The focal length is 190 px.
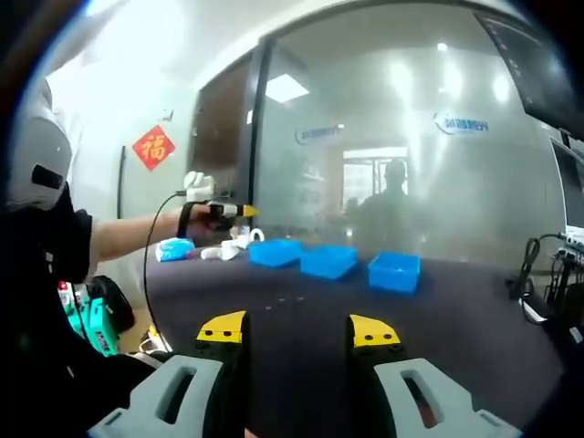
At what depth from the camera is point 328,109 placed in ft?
2.536

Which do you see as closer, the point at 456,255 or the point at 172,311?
the point at 172,311

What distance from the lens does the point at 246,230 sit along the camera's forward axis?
865 mm

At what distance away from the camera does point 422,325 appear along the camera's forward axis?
228 mm

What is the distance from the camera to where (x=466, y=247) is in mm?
515

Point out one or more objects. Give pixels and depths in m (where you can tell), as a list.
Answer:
- frosted glass wall (411, 164)
- blue-and-white packet (173, 248): 0.545 m

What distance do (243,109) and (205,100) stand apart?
0.903 metres

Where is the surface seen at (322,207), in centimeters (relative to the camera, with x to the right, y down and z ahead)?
(8.9, -7.6, 84.2)

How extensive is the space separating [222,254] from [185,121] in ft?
5.377

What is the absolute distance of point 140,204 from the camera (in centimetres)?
124.7

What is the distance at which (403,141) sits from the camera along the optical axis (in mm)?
616

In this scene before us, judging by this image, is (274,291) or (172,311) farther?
(274,291)

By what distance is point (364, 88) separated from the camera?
66.4 centimetres

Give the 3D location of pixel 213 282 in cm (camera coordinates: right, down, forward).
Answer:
(-20.8, 13.5, 40.9)

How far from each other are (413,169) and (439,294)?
47.3 centimetres

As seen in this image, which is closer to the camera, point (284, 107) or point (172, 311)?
point (172, 311)

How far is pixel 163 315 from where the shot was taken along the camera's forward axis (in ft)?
0.769

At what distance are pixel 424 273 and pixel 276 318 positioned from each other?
0.428 metres
